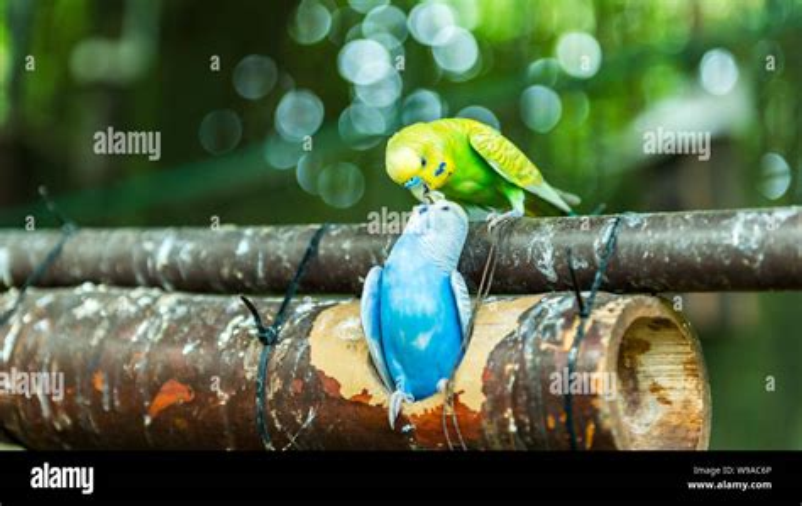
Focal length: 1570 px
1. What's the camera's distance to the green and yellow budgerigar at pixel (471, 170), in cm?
around 105.1cm
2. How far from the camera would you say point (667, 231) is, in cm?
around 98.2cm
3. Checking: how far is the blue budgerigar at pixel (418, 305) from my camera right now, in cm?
around 97.6cm
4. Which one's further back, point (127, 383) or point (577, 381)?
point (127, 383)
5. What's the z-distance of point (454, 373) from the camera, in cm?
around 97.7cm
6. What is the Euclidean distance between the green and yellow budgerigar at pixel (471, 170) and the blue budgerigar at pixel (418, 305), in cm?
around 12.1cm
